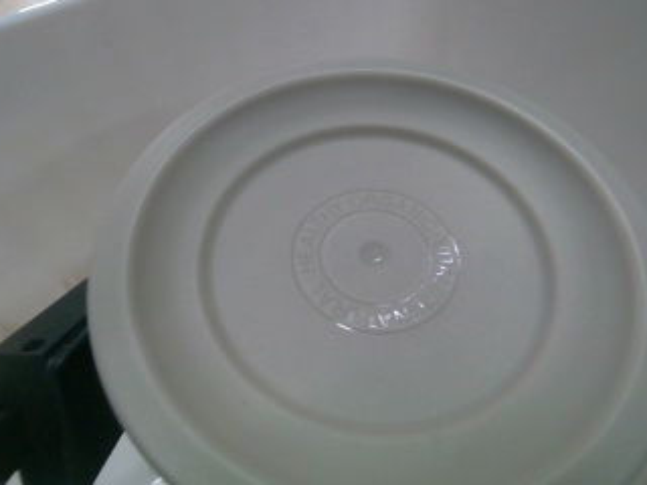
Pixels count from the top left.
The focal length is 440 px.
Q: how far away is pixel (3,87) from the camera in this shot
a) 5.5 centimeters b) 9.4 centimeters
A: b
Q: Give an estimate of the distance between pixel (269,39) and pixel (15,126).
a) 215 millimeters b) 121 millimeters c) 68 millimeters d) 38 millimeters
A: c
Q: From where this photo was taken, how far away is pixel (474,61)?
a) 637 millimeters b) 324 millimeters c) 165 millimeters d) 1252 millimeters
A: c
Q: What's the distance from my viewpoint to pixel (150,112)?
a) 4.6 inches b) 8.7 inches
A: a
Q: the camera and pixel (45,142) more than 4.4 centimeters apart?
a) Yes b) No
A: a
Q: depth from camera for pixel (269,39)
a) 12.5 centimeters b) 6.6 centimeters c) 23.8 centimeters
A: a
